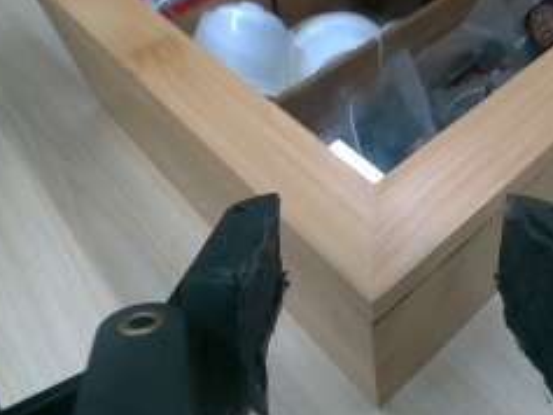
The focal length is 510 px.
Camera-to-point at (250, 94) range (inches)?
6.1
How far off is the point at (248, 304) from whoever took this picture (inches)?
2.9
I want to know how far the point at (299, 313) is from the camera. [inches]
7.3
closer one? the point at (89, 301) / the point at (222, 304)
point at (222, 304)
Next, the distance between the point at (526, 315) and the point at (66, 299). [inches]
7.9
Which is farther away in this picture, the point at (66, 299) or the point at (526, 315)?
point at (66, 299)
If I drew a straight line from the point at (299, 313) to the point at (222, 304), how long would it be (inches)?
4.7
